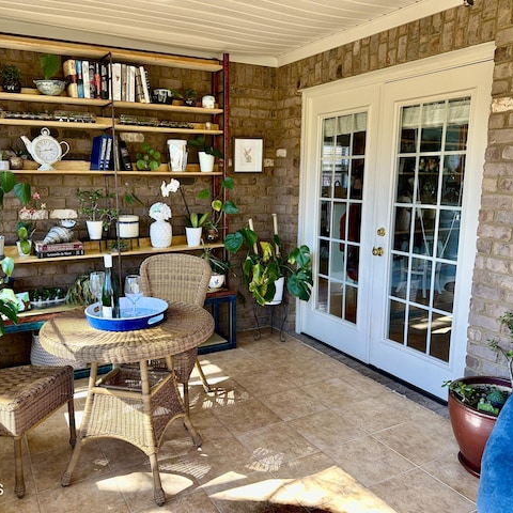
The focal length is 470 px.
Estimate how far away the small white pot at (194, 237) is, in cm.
404.3
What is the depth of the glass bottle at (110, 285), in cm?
236.1
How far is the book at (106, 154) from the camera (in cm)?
366.2
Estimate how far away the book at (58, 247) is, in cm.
350.4
